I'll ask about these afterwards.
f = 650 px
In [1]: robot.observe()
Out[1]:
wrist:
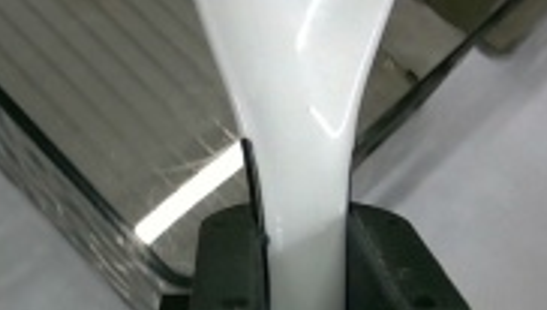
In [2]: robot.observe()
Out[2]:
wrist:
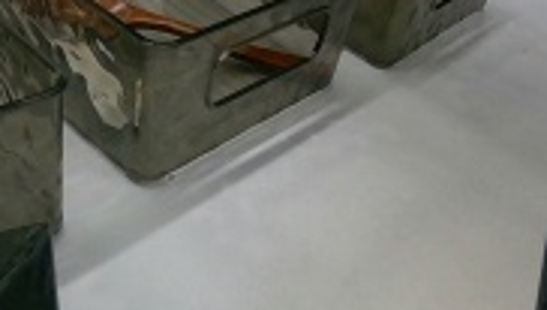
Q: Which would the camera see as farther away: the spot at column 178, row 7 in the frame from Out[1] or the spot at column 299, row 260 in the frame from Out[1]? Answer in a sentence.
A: As for the spot at column 178, row 7 in the frame from Out[1] and the spot at column 299, row 260 in the frame from Out[1], the farther away is the spot at column 178, row 7 in the frame from Out[1].
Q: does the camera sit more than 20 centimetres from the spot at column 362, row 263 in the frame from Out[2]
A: yes
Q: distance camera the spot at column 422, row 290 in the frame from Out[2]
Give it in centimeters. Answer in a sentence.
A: The spot at column 422, row 290 in the frame from Out[2] sits 28.8 centimetres from the camera.
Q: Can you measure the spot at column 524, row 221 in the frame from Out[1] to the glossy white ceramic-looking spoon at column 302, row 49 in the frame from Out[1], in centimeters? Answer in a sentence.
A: The real-world distance between the spot at column 524, row 221 in the frame from Out[1] and the glossy white ceramic-looking spoon at column 302, row 49 in the frame from Out[1] is approximately 20.1 centimetres.
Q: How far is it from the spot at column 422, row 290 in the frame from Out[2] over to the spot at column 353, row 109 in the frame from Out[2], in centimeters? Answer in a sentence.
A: The vector from the spot at column 422, row 290 in the frame from Out[2] to the spot at column 353, row 109 in the frame from Out[2] has a length of 12.5 centimetres.
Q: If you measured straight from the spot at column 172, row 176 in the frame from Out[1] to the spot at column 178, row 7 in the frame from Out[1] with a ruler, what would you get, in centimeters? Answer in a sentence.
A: The segment joining the spot at column 172, row 176 in the frame from Out[1] and the spot at column 178, row 7 in the frame from Out[1] has a length of 7.4 centimetres.
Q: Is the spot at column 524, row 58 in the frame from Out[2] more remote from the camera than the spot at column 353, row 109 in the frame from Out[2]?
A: yes
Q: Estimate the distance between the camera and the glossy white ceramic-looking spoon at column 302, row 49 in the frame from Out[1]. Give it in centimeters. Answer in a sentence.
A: The glossy white ceramic-looking spoon at column 302, row 49 in the frame from Out[1] sits 9.0 centimetres from the camera.
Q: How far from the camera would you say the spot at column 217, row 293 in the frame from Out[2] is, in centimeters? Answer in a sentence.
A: From where the picture was taken, the spot at column 217, row 293 in the frame from Out[2] is about 26.2 centimetres away.
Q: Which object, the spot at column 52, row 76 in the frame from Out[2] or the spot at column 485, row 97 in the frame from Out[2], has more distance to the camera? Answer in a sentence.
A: As for the spot at column 52, row 76 in the frame from Out[2] and the spot at column 485, row 97 in the frame from Out[2], the farther away is the spot at column 485, row 97 in the frame from Out[2].
